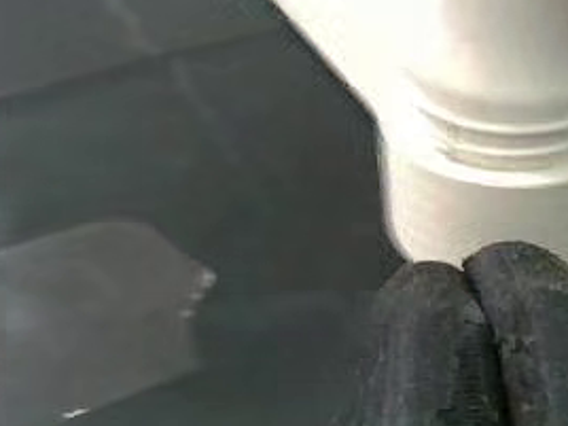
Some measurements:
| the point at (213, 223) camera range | 208 mm. |
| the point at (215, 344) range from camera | 183 mm. |
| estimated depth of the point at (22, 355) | 186 mm. |
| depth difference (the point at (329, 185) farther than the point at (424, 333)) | 143 mm. |
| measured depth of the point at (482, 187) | 160 mm. |
